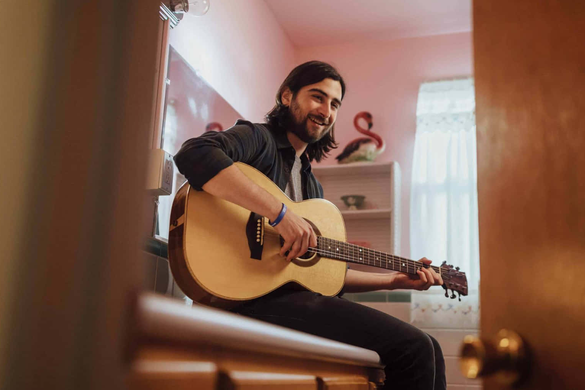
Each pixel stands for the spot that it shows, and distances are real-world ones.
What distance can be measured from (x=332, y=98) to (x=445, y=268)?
80cm

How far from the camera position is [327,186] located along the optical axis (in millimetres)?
3711

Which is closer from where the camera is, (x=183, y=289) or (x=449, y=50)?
(x=183, y=289)

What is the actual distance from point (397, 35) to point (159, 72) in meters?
2.26

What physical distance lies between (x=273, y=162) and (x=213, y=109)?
1.18 metres

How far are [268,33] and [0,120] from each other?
3.49 m

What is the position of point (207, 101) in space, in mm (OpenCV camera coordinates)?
(-411, -458, 2775)

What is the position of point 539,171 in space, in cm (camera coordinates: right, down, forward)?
(28, -3, 63)

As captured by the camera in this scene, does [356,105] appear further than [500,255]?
Yes

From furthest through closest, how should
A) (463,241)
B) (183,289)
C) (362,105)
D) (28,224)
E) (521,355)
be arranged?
(362,105)
(463,241)
(183,289)
(521,355)
(28,224)

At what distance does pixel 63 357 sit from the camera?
0.31m

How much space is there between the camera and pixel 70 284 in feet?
1.03

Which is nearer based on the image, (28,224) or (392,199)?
(28,224)

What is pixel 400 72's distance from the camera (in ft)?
12.7

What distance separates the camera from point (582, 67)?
2.06 ft

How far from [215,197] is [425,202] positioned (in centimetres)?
221

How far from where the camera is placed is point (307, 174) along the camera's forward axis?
1.93 metres

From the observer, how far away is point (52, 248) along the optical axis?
12.7 inches

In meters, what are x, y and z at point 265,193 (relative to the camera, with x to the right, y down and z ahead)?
(-0.07, 0.00, 1.50)

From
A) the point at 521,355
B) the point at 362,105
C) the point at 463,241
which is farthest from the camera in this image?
the point at 362,105

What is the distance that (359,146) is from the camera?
3.59m

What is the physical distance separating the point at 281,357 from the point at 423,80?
3.18 meters

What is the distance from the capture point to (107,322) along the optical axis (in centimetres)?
32
